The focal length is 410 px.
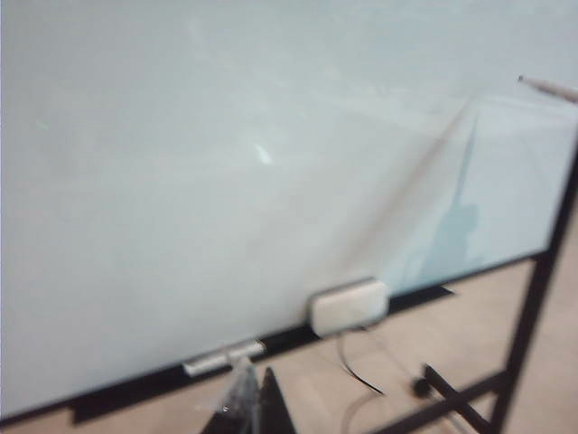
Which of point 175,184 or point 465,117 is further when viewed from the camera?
point 465,117

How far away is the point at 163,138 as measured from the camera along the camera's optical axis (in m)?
0.42

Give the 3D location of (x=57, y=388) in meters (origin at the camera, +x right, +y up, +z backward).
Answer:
(-0.280, -0.199, -0.482)

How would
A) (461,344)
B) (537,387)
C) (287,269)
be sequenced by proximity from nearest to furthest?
(287,269) → (537,387) → (461,344)

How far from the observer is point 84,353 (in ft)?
1.58

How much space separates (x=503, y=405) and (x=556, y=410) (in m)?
0.39

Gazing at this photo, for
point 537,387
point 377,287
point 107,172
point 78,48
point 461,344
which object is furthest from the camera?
point 461,344

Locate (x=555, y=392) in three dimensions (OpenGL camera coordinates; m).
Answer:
(0.845, -0.570, -1.338)

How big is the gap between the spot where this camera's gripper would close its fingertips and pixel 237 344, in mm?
503

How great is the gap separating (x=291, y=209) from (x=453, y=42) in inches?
11.90

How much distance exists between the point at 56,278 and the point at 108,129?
16.8 cm

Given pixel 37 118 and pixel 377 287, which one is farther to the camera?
pixel 377 287

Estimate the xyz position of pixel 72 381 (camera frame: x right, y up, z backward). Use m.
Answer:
(-0.265, -0.193, -0.487)

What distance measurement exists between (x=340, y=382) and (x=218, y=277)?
1.02 m

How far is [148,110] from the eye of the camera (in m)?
0.41

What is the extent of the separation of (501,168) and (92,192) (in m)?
0.61

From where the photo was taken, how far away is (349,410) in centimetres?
128.7

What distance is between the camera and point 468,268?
0.75m

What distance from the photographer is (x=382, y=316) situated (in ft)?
2.14

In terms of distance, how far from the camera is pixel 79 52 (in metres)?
0.36

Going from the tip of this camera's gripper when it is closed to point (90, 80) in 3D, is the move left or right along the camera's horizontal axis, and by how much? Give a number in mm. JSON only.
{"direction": "left", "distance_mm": 178}

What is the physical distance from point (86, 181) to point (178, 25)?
6.91 inches

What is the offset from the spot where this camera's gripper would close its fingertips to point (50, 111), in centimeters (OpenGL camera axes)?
(-21.3, 13.4, -27.7)

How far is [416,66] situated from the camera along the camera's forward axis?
1.716 feet

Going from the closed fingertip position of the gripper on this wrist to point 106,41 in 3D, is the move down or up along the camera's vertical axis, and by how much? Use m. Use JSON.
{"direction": "up", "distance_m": 0.196}

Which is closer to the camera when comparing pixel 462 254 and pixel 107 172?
pixel 107 172

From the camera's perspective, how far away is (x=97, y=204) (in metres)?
0.42
